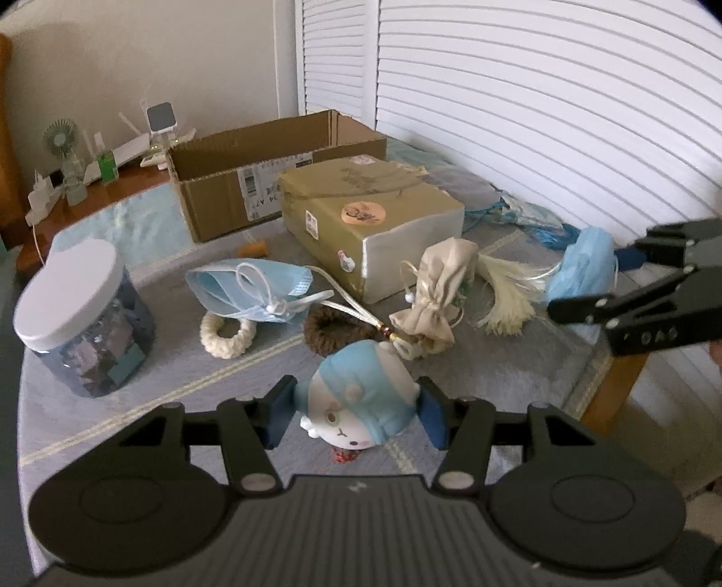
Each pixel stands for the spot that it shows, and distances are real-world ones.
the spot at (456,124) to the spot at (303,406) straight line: 45.2 centimeters
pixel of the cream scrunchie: (226,334)
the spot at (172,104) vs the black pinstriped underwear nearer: Not in frame
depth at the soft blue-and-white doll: 11.9 centimeters
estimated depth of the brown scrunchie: 21.1 centimeters
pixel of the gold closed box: (366,217)
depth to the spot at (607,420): 16.6 centimeters
